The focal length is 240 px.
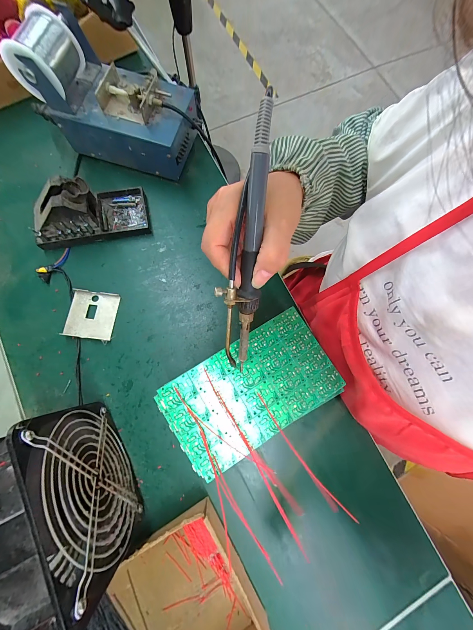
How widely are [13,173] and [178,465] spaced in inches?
21.04

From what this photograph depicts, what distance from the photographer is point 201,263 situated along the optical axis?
380mm

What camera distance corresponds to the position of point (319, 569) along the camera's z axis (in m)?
0.300

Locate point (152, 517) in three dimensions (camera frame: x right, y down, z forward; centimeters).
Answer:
(-10.5, 25.1, 29.8)

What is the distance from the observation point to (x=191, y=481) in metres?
0.308

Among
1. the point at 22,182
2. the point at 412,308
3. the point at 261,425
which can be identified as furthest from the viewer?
the point at 22,182

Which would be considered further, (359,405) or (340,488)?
(340,488)

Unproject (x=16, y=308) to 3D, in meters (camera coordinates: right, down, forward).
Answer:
(-0.318, -0.010, 0.348)

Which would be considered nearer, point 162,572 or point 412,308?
point 412,308

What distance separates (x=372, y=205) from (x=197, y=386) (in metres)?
0.257

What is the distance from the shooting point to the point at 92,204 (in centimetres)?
37.0

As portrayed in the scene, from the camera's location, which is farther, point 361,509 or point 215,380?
point 361,509

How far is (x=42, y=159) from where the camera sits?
41.5cm

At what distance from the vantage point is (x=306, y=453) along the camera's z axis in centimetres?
32.3

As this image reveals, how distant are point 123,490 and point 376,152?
0.456 meters

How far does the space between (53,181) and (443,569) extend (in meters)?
0.712

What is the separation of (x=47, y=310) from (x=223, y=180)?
0.356 meters

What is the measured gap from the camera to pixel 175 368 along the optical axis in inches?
13.39

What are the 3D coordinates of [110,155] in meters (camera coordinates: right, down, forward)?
(-0.206, -0.261, 0.393)

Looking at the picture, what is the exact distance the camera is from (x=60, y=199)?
316 mm

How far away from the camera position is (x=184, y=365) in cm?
34.1

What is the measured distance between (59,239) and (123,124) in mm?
194

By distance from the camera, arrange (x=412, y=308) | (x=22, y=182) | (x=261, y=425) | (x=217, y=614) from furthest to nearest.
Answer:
1. (x=22, y=182)
2. (x=217, y=614)
3. (x=261, y=425)
4. (x=412, y=308)
